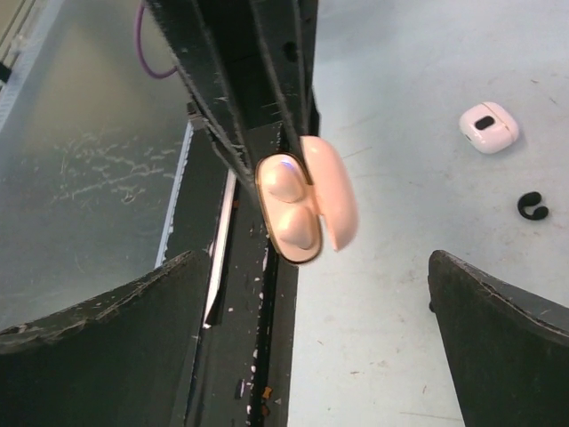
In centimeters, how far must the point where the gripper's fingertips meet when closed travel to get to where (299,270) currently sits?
23.2

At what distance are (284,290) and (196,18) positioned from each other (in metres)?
0.266

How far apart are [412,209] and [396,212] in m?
0.016

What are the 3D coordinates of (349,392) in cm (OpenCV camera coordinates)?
(5.5, 15.1, 31.8)

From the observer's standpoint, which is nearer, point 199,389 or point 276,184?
point 276,184

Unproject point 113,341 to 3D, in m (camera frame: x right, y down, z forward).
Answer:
(-0.038, 0.029, 0.089)

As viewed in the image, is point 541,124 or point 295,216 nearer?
point 295,216

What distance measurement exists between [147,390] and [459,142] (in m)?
0.372

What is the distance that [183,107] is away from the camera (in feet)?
1.722

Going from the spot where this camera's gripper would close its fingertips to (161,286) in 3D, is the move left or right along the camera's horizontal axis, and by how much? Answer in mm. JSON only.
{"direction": "left", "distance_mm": 47}

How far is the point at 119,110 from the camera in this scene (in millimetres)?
561

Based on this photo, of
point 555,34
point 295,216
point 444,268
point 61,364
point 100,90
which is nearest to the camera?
point 61,364

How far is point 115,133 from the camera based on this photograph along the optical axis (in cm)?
54.3

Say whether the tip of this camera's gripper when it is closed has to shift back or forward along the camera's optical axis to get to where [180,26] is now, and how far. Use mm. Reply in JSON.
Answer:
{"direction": "forward", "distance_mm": 24}

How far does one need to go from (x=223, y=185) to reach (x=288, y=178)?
284mm

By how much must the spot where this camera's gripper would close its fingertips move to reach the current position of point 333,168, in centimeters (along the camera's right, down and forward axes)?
(0.9, -3.7, 1.0)

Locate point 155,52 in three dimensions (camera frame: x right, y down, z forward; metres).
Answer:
(-0.195, -0.246, 0.597)

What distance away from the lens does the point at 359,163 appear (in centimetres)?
40.8

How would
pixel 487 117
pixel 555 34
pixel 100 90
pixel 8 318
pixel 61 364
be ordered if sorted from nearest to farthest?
pixel 61 364
pixel 487 117
pixel 555 34
pixel 8 318
pixel 100 90

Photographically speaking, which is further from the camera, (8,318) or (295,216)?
(8,318)

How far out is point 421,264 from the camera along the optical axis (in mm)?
343

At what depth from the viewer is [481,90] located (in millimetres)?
399

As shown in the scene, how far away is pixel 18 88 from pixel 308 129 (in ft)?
2.218

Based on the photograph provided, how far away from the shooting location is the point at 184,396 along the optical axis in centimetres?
35.7

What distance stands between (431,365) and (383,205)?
0.505 ft

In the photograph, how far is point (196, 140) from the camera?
0.490 meters

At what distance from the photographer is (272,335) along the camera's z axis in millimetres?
366
